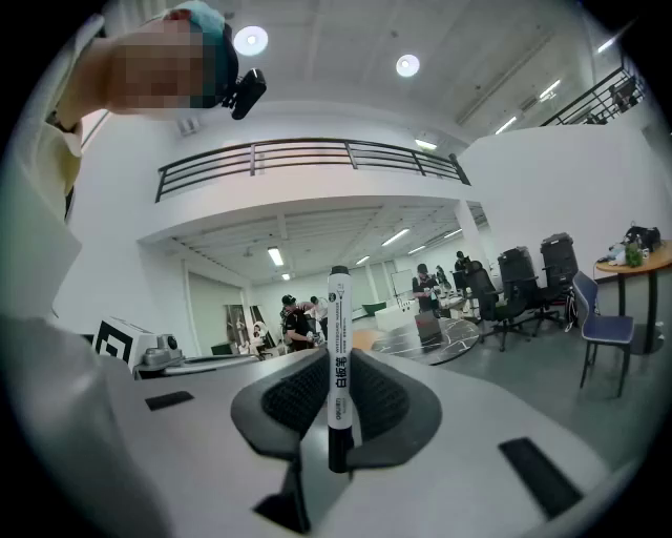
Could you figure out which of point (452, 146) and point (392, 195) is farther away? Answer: point (452, 146)
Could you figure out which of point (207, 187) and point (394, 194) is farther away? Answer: point (394, 194)
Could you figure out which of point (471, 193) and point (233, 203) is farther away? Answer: point (471, 193)
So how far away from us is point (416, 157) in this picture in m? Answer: around 2.95m
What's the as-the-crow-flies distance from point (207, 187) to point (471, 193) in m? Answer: around 5.13m
